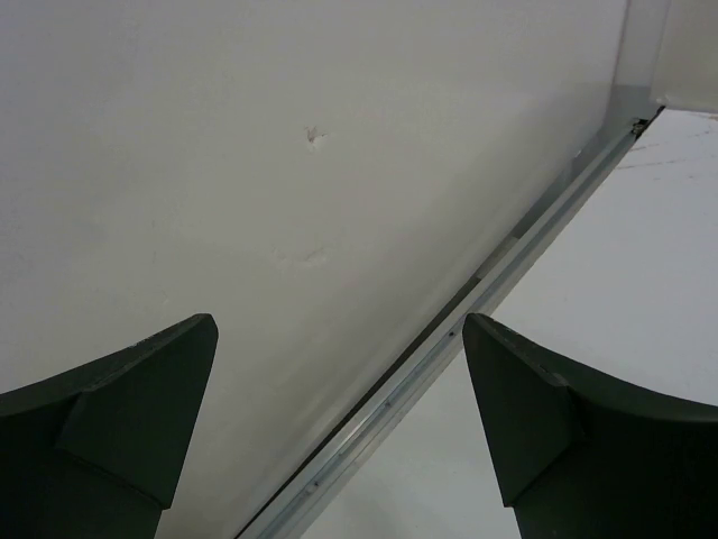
Prompt: Give an estimate of the distance between pixel (478, 264) and pixel (322, 327). (Unit: millimetres) No need to be exact.
Response: The 3D distance between pixel (478, 264) and pixel (322, 327) comes to 178mm.

Prompt: What depth does the camera see pixel (346, 301) at? (Unit: millimetres) No need to be exact.
Response: Measured from the camera, pixel (346, 301) is 305mm away.

Prompt: Tell me how far into the scene pixel (546, 87) sits, measured from the camera. (Unit: millimetres) No need to be exact.
Response: Pixel (546, 87) sits 407mm from the camera.

Prompt: What's the camera's distance to pixel (343, 302)? (Unit: millimetres) No need to be exact.
Response: Pixel (343, 302) is at a depth of 304mm.

Prompt: If I'm looking through this camera, how far away is pixel (359, 445)? (Unit: millimetres) No need to be exact.
Response: Along the camera's viewing axis, pixel (359, 445) is 285mm out.

Prompt: How far from pixel (346, 301) is pixel (546, 87)? (Unit: millimetres) No need to be exact.
Response: The distance from pixel (546, 87) to pixel (346, 301) is 289mm.

Prompt: If you stretched a string from pixel (359, 445) straight to pixel (343, 302), how long would it be? (Unit: millimetres) No need to be exact.
Response: Measured point to point, pixel (359, 445) and pixel (343, 302) are 94mm apart.

Prompt: what is distance of pixel (478, 264) to the camera
(Unit: millimetres) No need to be exact.
Response: The distance between the lens and pixel (478, 264) is 402mm.

